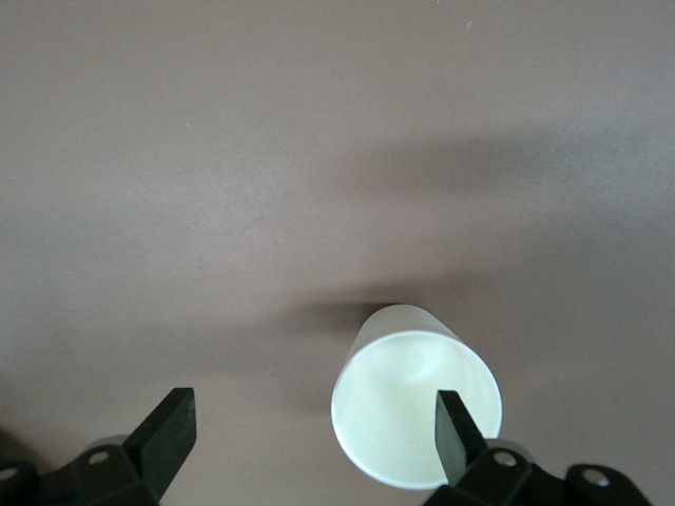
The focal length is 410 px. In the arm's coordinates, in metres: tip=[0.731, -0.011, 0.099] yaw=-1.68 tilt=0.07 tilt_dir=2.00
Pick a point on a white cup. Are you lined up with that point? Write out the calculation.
White cup: pixel (406, 357)
Going straight down, the gripper lands at: (334, 334)
Gap right in the image ≈ 0.047 m
Gap up in the image ≈ -0.016 m
Image right, in the arm's axes = (cos(yaw), sin(yaw)) = (cos(-1.68), sin(-1.68)) = (-0.109, -0.994)
Image up, in the arm's axes = (-sin(yaw), cos(yaw)) = (0.994, -0.109)
Move = gap right × image right + gap up × image up = 0.047 × (-0.109, -0.994) + (-0.016) × (0.994, -0.109) = (-0.021, -0.045) m
New position = tip + move = (0.731, -0.011) + (-0.021, -0.045) = (0.710, -0.056) m
Length of the move = √((-0.021)² + (-0.045)²) = 0.050 m
Lined up (within 0.02 m)? 0.050 ≥ 0.02, so no
